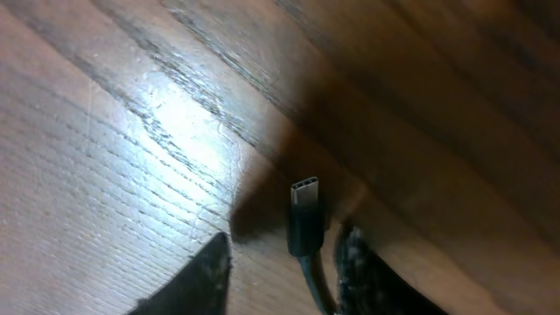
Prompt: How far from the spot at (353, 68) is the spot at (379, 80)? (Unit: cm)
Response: 0.7 cm.

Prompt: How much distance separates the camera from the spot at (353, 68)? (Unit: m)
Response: 0.070 m.

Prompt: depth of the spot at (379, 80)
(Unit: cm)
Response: 7.1 cm.

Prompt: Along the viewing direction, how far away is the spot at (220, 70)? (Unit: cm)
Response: 7.4 cm.

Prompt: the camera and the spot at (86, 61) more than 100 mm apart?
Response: Nope.

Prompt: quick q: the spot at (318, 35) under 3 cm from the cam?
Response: Nope.

